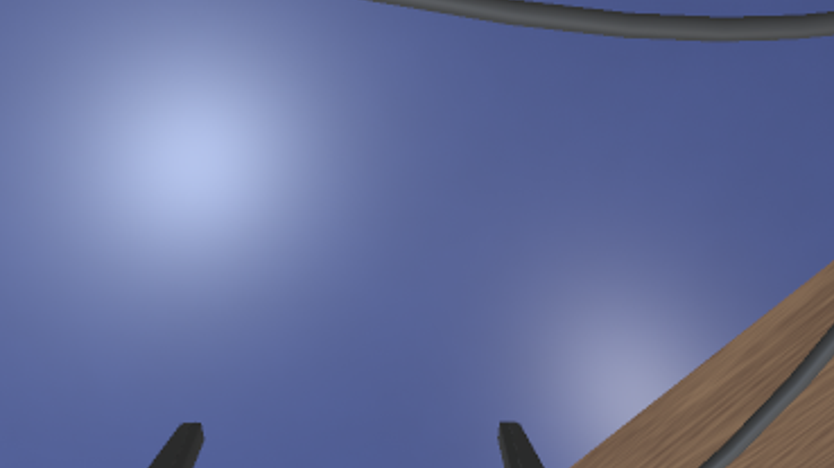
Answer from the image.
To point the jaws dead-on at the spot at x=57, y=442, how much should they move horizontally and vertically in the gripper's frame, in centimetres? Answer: Left: 13.1 cm, then down: 7.9 cm
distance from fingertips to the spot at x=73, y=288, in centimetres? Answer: About 13.0 cm
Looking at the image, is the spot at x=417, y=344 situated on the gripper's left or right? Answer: Right
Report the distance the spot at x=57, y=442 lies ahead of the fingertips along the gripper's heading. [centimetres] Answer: About 7.6 cm
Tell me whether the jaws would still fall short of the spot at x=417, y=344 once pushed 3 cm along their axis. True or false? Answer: True
